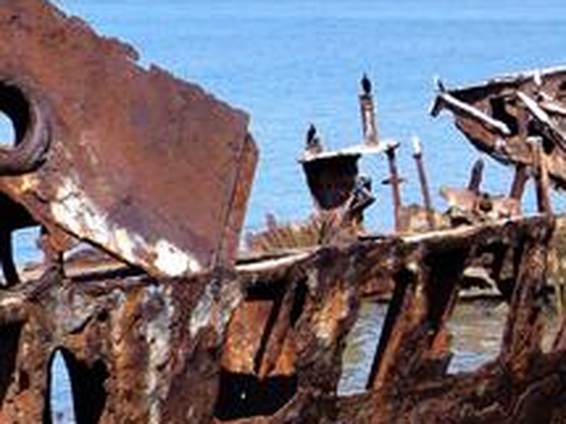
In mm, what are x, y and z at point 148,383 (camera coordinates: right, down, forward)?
(-472, 601, 6449)

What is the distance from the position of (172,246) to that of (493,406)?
7.52ft

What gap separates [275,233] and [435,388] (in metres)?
7.12

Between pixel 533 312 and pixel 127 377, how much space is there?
9.10 ft

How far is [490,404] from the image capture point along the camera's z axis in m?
8.34

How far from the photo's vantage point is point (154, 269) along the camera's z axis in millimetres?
6641

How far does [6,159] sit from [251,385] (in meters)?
2.63

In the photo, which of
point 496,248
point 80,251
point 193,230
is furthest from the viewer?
point 80,251

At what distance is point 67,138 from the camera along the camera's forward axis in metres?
6.56

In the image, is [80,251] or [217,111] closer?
[217,111]

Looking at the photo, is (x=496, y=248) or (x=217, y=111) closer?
(x=217, y=111)

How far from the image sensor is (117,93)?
6667 mm

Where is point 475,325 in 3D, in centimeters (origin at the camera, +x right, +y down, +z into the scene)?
(173, 102, 1670)

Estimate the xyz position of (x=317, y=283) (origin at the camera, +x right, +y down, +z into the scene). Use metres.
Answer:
(0.13, 0.28, 7.18)

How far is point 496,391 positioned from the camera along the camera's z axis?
8353 mm

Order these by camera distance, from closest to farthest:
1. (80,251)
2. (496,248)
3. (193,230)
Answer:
1. (193,230)
2. (496,248)
3. (80,251)

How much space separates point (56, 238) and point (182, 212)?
1.73 feet

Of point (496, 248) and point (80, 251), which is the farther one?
point (80, 251)

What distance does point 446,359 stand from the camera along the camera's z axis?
790cm

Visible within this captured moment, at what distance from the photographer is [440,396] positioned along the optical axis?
7.93 meters

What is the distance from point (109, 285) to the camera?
6319 mm

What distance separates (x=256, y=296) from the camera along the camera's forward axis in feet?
22.8

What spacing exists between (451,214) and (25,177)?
7769mm
